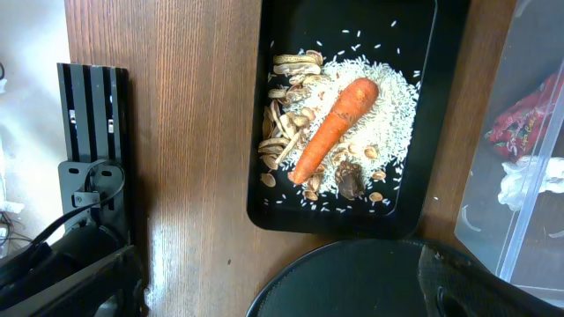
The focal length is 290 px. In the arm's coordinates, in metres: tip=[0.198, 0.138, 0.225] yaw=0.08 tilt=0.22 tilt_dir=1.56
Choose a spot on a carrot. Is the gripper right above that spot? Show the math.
Carrot: pixel (355, 101)
Going straight down, the gripper lands at: (278, 141)
Offset right in the picture ≈ 0.078 m
Offset up in the picture ≈ 0.045 m
Picture right, in the arm's axes = (cos(yaw), sin(yaw)) = (cos(0.08), sin(0.08)) = (0.997, 0.080)
Picture up, in the arm's axes = (-sin(yaw), cos(yaw)) = (-0.080, 0.997)
Move = offset right · picture right + offset up · picture up = 0.078 · (0.997, 0.080) + 0.045 · (-0.080, 0.997) = (0.074, 0.051) m
Goal = tip + move = (0.198, 0.138) + (0.074, 0.051) = (0.272, 0.189) m
Distance to move = √(0.074² + 0.051²) = 0.090 m
Lined up (within 0.02 m)? 0.090 ≥ 0.02, so no
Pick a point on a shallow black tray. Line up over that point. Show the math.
Shallow black tray: pixel (300, 22)
Going straight down, the gripper lands at: (278, 141)
Offset right in the picture ≈ 0.022 m
Offset up in the picture ≈ 0.126 m
Picture right, in the arm's axes = (cos(yaw), sin(yaw)) = (cos(0.08), sin(0.08)) = (0.997, 0.080)
Picture up, in the arm's axes = (-sin(yaw), cos(yaw)) = (-0.080, 0.997)
Move = offset right · picture right + offset up · picture up = 0.022 · (0.997, 0.080) + 0.126 · (-0.080, 0.997) = (0.012, 0.127) m
Goal = tip + move = (0.198, 0.138) + (0.012, 0.127) = (0.210, 0.265) m
Distance to move = √(0.012² + 0.127²) = 0.128 m
Lined up before moving (within 0.02 m)? 0.128 ≥ 0.02, so no
